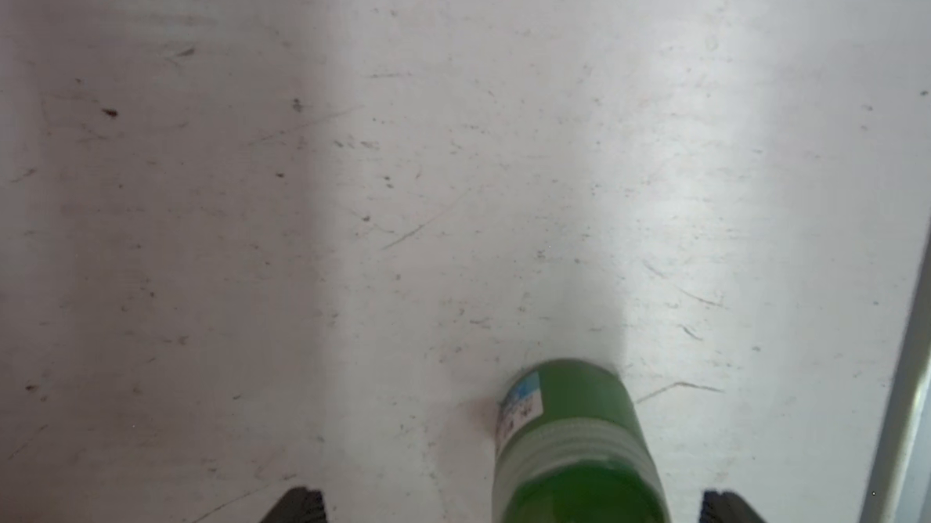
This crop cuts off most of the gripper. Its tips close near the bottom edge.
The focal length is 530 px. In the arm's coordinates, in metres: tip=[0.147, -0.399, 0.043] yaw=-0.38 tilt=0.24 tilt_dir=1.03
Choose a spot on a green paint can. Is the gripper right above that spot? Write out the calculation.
Green paint can: pixel (575, 488)
Where the gripper would land: (527, 522)
Offset right in the picture ≈ 0.008 m
Offset up in the picture ≈ 0.009 m
Picture right, in the arm's axes = (cos(yaw), sin(yaw)) = (cos(-0.38), sin(-0.38)) = (0.929, -0.371)
Picture up, in the arm's axes = (-sin(yaw), cos(yaw)) = (0.371, 0.929)
Move = offset right × picture right + offset up × picture up = 0.008 × (0.929, -0.371) + 0.009 × (0.371, 0.929) = (0.011, 0.005) m
Target = tip + move = (0.147, -0.399) + (0.011, 0.005) = (0.158, -0.394) m
Distance to move = √(0.011² + 0.005²) = 0.012 m
Lined up (within 0.02 m)? 0.012 < 0.02, so yes
